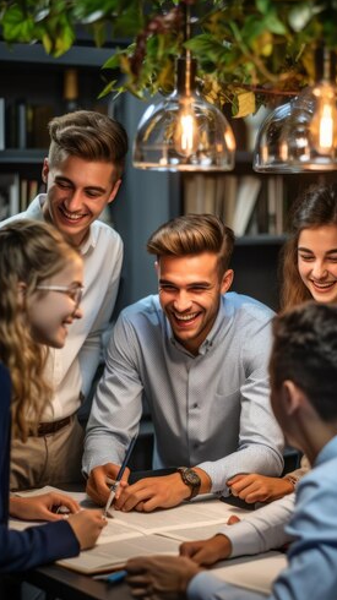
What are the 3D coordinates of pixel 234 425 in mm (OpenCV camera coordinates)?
(187, 354, 2982)

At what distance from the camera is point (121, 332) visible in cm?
304

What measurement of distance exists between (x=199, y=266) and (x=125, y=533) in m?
0.83

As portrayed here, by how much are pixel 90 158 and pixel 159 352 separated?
0.58m

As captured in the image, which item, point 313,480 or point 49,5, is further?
point 49,5

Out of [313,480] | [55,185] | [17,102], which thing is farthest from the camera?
[17,102]

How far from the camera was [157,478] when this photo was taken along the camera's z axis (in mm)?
2557

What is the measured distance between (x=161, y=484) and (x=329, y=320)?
918 millimetres

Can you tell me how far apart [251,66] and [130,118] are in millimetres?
2760

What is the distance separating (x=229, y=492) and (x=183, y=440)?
1.40 feet

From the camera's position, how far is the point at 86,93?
4913 mm

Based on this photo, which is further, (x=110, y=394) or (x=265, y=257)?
(x=265, y=257)

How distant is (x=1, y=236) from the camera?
6.86ft

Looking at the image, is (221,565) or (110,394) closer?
(221,565)

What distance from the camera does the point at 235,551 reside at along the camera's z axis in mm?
2090

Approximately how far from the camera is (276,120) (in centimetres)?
223

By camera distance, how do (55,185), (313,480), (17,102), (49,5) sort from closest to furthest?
(313,480)
(49,5)
(55,185)
(17,102)

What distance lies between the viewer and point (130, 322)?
120 inches

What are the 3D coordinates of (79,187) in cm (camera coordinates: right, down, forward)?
(-25, -31, 291)

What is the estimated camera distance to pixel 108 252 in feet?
10.9

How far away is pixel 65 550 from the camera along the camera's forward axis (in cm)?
210

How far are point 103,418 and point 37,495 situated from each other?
39cm

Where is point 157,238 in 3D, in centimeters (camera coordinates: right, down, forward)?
(-3, -17, 287)
